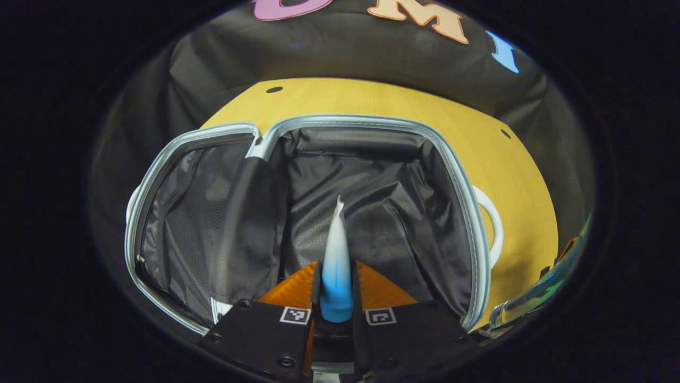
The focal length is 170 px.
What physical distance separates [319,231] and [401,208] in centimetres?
10.3

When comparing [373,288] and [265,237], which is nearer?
[373,288]

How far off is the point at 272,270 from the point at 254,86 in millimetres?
645

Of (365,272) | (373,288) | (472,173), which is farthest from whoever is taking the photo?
(472,173)

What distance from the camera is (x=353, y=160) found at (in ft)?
0.738

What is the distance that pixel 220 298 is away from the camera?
83mm

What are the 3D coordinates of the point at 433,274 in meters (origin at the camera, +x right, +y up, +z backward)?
(0.101, -0.097, -0.144)

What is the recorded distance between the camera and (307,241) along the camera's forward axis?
17.7 cm

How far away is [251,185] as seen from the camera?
14.2cm

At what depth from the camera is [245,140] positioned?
213 mm

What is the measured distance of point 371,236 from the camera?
0.595ft

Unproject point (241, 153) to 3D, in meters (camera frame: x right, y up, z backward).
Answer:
(-0.138, 0.065, -0.205)

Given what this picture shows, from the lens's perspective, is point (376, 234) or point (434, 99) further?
point (434, 99)

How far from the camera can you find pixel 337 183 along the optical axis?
209 millimetres

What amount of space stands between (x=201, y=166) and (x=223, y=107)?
34.4cm

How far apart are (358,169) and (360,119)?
2.87 inches

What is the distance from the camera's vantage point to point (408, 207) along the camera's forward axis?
0.644 ft
